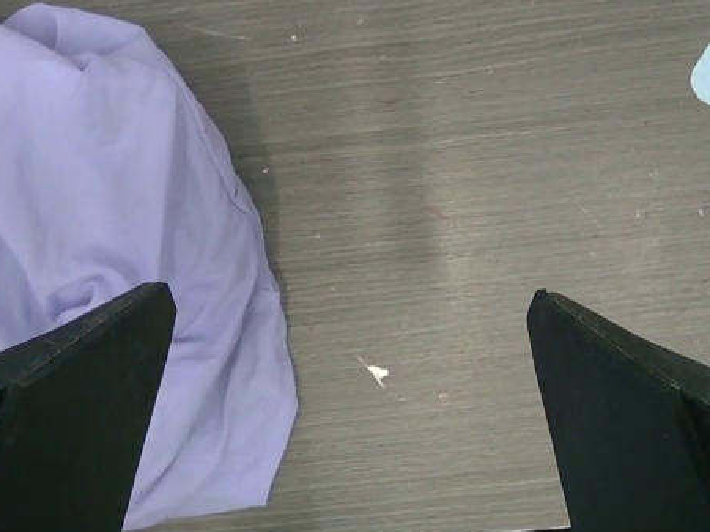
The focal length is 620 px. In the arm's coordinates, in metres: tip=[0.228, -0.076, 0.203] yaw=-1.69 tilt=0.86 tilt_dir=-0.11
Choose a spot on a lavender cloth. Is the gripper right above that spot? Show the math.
Lavender cloth: at (44, 172)
Where the gripper would land: (354, 253)
Offset right in the image ≈ -0.132 m
Offset up in the image ≈ 0.037 m
Image right, in the arm's axes = (cos(yaw), sin(yaw)) = (cos(-1.69), sin(-1.69)) = (-0.119, -0.993)
Image up, in the arm's axes = (-sin(yaw), cos(yaw)) = (0.993, -0.119)
Move = offset right · image right + offset up · image up = -0.132 · (-0.119, -0.993) + 0.037 · (0.993, -0.119) = (0.052, 0.127) m
Goal = tip + move = (0.228, -0.076) + (0.052, 0.127) = (0.280, 0.051) m
Length of the move = √(0.052² + 0.127²) = 0.137 m
Lined up (within 0.02 m)? 0.137 ≥ 0.02, so no
